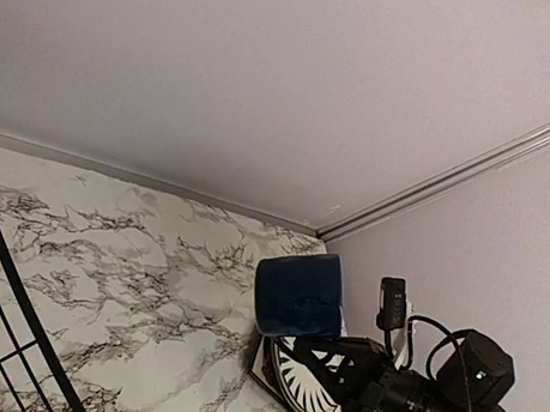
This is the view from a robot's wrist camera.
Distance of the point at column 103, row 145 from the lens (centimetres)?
49.0
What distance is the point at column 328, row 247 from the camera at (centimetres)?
99.5
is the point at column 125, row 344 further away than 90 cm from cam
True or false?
False
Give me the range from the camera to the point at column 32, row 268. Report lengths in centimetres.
36.7
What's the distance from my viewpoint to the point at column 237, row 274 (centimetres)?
64.5
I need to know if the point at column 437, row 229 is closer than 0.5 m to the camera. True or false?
False
